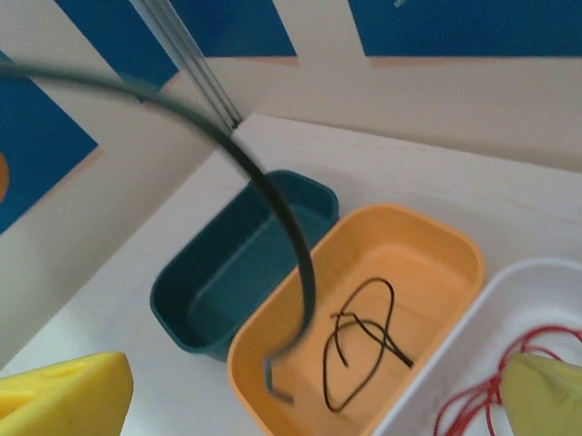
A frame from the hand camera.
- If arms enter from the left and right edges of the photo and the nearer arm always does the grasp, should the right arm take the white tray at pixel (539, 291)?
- Yes
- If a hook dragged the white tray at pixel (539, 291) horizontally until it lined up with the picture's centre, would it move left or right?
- Left
